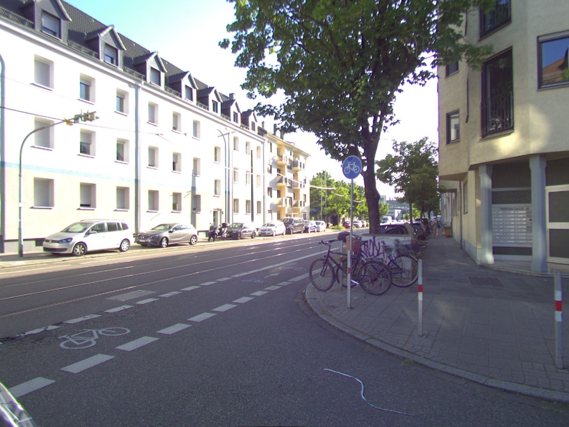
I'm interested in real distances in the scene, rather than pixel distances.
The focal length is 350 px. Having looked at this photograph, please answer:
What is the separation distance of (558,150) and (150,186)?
22.9 metres

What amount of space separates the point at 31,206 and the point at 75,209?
7.94 feet

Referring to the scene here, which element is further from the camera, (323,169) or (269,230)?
(323,169)

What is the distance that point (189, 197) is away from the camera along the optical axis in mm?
29122

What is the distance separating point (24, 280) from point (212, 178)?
77.6 feet

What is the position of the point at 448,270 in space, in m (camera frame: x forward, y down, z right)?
(8.90, 1.38, 4.07)

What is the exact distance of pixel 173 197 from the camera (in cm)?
2787

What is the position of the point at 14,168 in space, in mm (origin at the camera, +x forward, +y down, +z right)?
(16940, -2104, -13100)

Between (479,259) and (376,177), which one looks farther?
(479,259)

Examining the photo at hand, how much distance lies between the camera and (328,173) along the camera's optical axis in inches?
2807

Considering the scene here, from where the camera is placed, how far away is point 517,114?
1033cm

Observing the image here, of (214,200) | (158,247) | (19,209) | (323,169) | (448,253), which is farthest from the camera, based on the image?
(323,169)

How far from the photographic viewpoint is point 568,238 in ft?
33.2

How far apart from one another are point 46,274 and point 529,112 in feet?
43.6

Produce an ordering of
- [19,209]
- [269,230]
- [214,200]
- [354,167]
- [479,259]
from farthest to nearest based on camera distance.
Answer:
[269,230] → [214,200] → [19,209] → [479,259] → [354,167]

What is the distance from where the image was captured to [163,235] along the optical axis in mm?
21204

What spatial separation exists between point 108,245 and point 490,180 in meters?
16.7

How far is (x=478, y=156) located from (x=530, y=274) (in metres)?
3.42

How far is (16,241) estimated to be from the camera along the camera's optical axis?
17019 mm

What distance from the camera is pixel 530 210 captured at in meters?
10.8

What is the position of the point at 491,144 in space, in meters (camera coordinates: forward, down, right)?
(9.59, -1.79, 5.53)

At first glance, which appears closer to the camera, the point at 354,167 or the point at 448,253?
the point at 354,167

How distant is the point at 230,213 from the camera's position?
35.0 m
